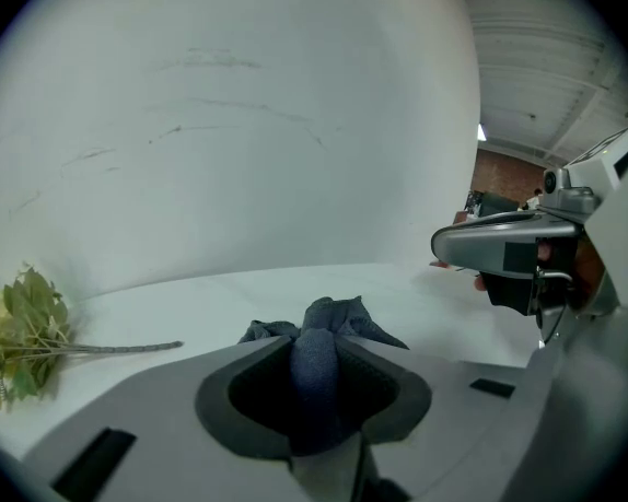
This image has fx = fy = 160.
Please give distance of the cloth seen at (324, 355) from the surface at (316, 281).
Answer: Approx. 4.1 inches
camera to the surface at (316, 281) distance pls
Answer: Approx. 7.5 inches
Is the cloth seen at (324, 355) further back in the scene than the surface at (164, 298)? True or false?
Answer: False
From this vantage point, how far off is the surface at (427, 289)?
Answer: Approx. 7.2 inches
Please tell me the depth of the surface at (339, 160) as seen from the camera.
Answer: Approx. 10.1 inches
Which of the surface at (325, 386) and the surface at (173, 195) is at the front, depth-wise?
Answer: The surface at (325, 386)
